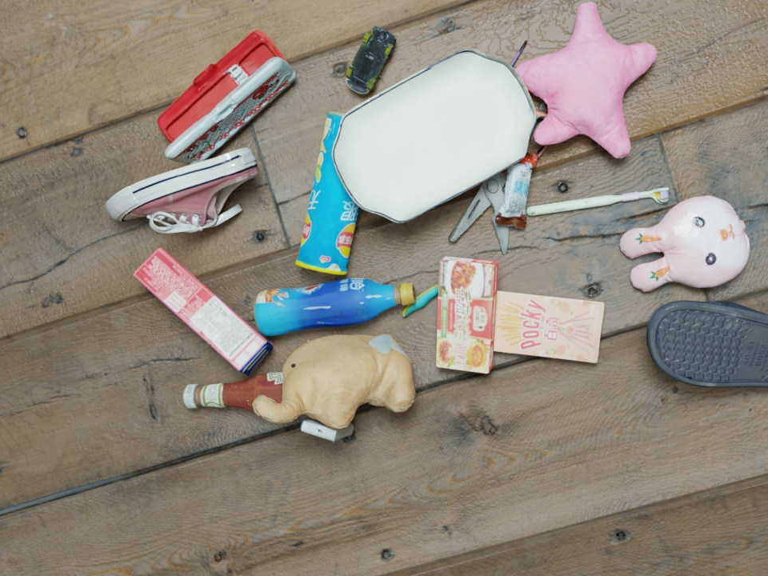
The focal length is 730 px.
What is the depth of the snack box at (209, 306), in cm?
101.6
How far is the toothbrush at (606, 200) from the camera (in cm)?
99.2
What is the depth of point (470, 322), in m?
0.97
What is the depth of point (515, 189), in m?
0.97
